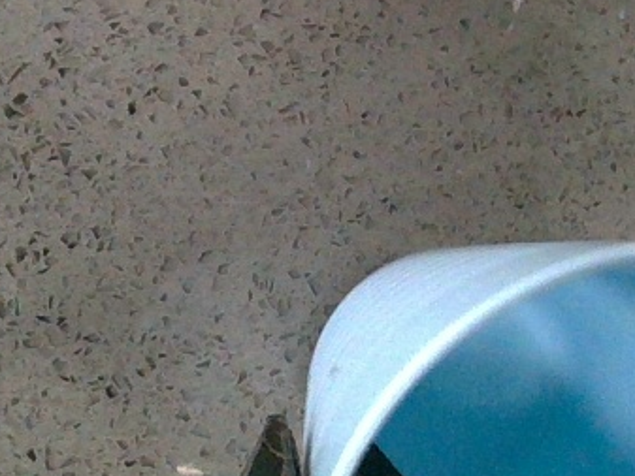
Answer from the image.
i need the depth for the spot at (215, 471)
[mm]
The distance from the camera to the spot at (215, 471) is 146 mm.

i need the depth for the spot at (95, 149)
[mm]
The spot at (95, 149) appears at a camera distance of 139 mm.

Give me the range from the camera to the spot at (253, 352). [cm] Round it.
The camera sees the spot at (253, 352) at a depth of 15 cm.

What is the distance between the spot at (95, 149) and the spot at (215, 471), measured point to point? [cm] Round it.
Between the spot at (95, 149) and the spot at (215, 471), the distance is 7 cm.

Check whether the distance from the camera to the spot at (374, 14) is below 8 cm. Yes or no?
no

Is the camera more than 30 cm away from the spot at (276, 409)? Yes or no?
no

